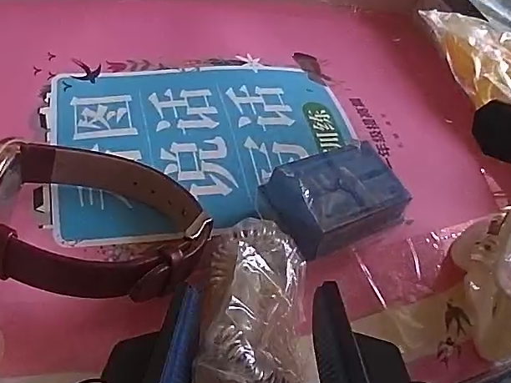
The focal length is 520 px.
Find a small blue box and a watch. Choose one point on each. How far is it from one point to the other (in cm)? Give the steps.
Small blue box: at (339, 196), depth ≈ 16.0 cm
Watch: at (14, 162), depth ≈ 13.8 cm
Offset across the image ≈ 9.7 cm
Depth offset = 16.0 - 13.8 = 2.2 cm
Total distance = √(offset across the image² + depth offset²) = √(9.7² + 2.2²) = 9.9 cm
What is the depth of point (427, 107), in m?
0.244
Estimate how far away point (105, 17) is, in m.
0.232
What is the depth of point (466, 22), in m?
0.196
